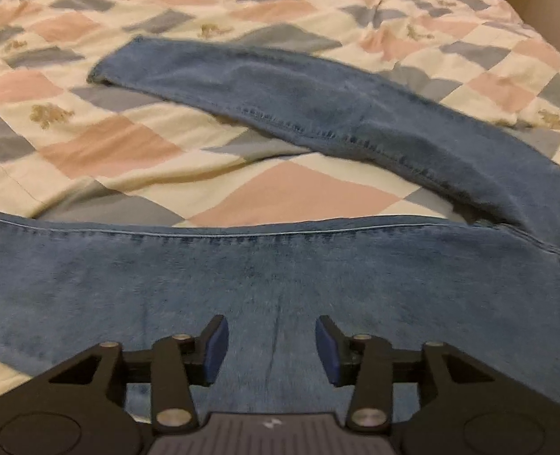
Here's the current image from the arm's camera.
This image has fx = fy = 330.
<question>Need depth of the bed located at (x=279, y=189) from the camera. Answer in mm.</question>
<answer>366 millimetres.</answer>
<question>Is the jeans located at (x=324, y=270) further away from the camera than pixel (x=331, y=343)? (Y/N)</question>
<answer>Y.</answer>
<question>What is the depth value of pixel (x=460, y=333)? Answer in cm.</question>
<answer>27.1 centimetres.</answer>
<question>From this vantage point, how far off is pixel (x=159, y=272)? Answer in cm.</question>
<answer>30.3 centimetres.</answer>
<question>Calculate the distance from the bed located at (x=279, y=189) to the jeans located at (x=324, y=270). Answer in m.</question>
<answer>0.110 metres.</answer>
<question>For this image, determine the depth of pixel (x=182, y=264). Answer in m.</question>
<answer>0.309 metres.</answer>
